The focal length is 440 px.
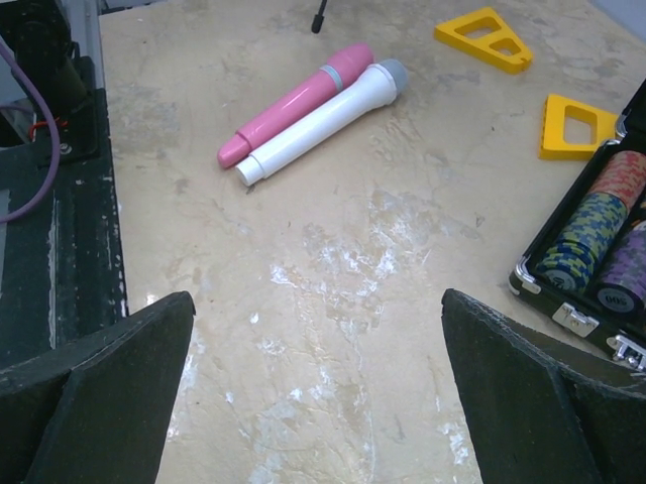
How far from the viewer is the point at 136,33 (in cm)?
64.8

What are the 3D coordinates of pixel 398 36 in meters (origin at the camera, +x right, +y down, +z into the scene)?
(0.105, -0.287, 0.616)

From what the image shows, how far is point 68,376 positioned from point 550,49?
68.1cm

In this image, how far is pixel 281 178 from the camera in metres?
0.48

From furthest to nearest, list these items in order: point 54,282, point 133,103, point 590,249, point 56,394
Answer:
point 133,103, point 54,282, point 590,249, point 56,394

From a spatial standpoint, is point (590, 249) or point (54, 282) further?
point (54, 282)

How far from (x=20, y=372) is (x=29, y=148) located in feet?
1.75

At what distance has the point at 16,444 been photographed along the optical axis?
0.212 ft

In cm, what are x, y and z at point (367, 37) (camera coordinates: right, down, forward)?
(6.3, -28.7, 61.8)

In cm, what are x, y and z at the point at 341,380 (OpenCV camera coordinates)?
(1.5, 11.3, 35.4)

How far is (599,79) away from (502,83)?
12.2cm

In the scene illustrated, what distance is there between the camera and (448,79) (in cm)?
56.0

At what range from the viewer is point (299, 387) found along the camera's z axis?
1.156 feet

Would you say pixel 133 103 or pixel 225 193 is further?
pixel 133 103

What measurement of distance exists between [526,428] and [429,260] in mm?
326

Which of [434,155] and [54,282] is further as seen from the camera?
[434,155]

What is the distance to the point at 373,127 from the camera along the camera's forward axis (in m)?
0.52

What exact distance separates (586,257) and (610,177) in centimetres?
9.8

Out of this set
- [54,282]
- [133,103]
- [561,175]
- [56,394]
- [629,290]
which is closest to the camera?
[56,394]

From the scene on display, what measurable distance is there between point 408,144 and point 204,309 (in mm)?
286

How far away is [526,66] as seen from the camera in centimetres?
56.1

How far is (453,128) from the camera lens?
1.678 feet

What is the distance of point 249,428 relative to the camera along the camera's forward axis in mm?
336
